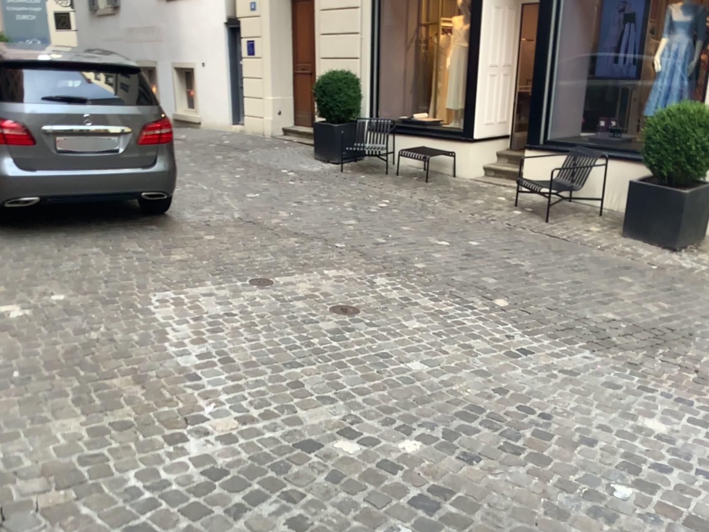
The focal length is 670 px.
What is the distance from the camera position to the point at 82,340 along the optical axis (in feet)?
11.6

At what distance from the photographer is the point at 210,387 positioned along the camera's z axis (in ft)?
10.3

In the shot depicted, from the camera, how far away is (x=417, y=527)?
2.24 m

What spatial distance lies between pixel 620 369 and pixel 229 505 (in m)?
2.64

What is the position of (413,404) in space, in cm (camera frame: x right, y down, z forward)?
(28, 66, 320)

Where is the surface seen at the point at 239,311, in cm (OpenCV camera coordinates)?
(-73, 29, 422)

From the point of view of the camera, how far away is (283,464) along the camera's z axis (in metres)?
2.55

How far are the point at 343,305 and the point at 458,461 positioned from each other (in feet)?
6.44

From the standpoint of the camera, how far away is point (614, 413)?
3334 millimetres

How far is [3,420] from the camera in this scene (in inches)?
104

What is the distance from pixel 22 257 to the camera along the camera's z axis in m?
4.88

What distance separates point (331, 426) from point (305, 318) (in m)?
1.40

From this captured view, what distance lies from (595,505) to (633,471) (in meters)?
0.38

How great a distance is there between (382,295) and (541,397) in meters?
1.66

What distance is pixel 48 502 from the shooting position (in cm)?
215

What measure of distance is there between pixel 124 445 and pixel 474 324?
2583 millimetres

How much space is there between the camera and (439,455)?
275cm

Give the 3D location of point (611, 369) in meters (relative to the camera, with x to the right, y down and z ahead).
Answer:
(1.50, 0.60, 3.96)
